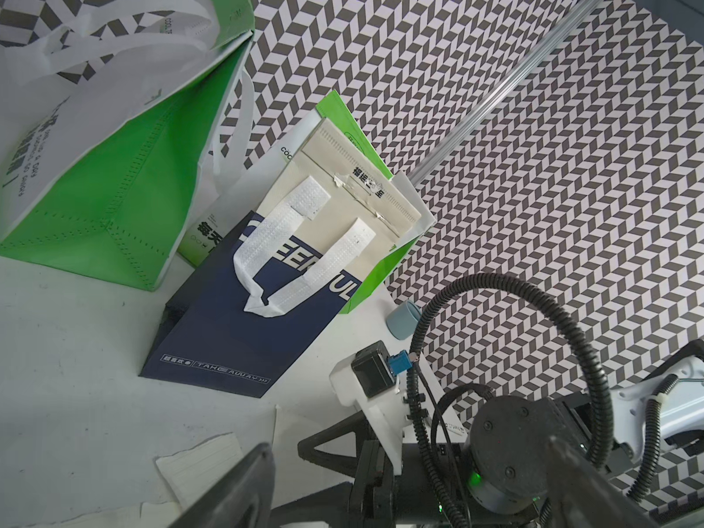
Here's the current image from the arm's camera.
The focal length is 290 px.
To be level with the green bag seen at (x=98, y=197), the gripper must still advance 19.8 cm.
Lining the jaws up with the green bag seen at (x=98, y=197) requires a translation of 25.8 cm left and 3.5 cm up.
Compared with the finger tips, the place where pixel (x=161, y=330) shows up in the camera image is higher.
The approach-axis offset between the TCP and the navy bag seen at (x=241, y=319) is 17.3 cm.
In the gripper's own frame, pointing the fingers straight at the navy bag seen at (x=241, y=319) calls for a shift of 14.7 cm left and 6.7 cm down.
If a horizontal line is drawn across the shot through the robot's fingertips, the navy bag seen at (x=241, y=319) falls above it.
